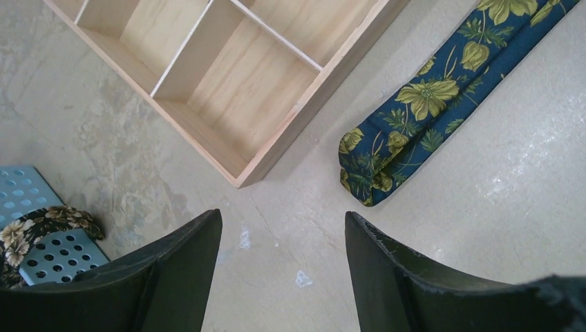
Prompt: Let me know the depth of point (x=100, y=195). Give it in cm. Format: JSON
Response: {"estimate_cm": 35.2}

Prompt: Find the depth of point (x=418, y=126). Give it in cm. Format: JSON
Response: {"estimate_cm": 22.6}

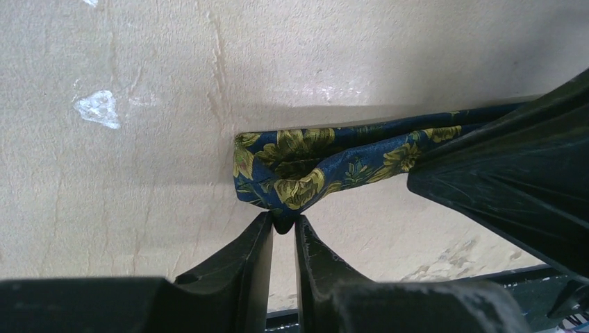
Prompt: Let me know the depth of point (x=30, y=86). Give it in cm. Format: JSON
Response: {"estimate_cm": 11.6}

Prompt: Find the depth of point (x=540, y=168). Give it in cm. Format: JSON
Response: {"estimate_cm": 10.9}

